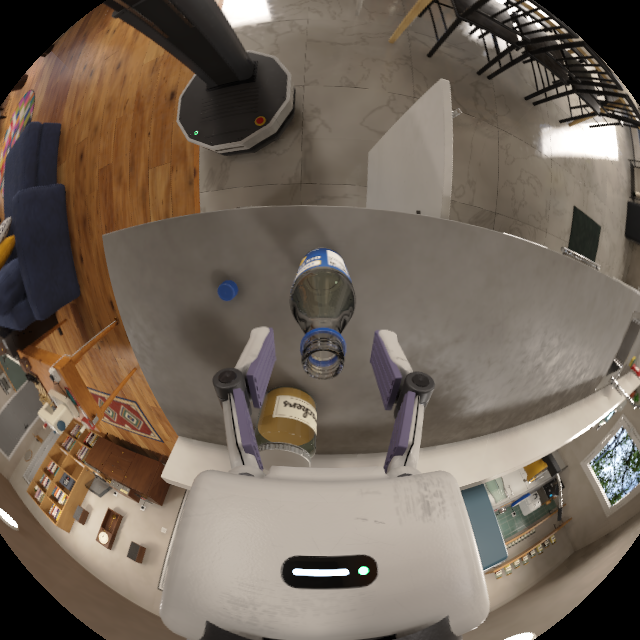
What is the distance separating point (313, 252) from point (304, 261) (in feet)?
0.093

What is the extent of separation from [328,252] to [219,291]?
186 millimetres

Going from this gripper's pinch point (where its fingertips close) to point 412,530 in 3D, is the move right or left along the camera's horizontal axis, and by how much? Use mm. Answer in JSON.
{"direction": "right", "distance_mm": 18}

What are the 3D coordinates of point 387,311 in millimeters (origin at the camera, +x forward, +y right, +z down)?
(380, 114, -14)

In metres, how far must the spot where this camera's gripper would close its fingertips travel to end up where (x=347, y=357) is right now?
0.298

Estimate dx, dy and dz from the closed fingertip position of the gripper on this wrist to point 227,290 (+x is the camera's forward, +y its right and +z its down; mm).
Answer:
(211, -149, -68)

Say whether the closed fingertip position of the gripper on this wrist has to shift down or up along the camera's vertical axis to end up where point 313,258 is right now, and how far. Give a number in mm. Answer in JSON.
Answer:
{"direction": "up", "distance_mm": 92}

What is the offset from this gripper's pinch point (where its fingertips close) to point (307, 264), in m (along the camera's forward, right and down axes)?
(0.112, -0.016, -0.081)

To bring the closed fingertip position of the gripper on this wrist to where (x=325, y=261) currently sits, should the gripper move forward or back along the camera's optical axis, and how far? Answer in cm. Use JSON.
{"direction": "forward", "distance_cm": 10.6}

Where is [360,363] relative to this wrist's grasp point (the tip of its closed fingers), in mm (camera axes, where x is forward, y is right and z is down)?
(297, 75, 62)

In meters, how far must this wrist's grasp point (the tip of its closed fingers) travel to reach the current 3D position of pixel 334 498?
0.095

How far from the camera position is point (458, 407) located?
505mm

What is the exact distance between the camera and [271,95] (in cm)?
63.6

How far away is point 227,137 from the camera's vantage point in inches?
28.52

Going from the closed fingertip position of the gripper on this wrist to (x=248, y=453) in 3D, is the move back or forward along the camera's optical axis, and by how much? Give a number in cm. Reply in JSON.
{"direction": "back", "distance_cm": 6.5}

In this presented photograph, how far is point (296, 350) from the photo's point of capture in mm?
418

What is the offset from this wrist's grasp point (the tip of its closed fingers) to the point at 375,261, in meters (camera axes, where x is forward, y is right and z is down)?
(0.207, 0.083, -0.111)

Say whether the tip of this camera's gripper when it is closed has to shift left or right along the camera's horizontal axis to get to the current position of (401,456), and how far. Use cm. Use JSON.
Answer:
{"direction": "right", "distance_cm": 2.7}

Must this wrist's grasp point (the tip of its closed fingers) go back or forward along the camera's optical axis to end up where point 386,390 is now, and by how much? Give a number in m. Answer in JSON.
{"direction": "back", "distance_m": 0.024}

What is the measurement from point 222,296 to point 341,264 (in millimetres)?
205
